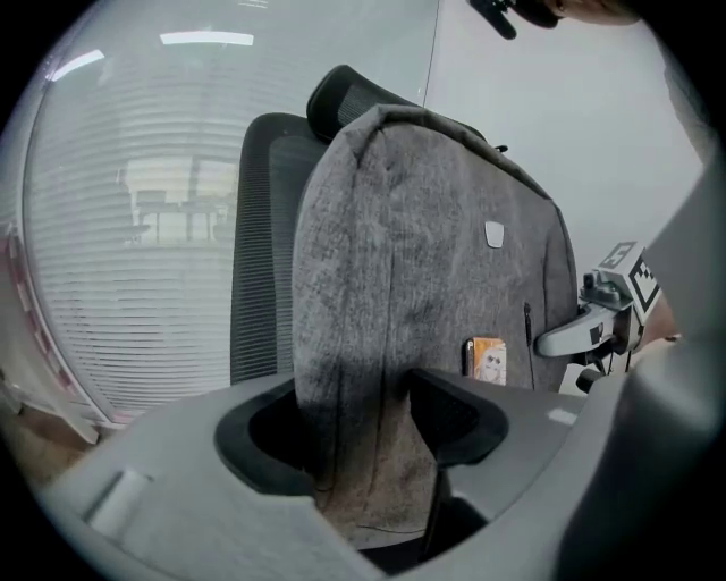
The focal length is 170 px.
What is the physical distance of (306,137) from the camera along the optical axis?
208 mm

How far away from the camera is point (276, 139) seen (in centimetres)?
19.1

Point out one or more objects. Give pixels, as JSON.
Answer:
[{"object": "ceiling strip light", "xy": [203, 40]}]
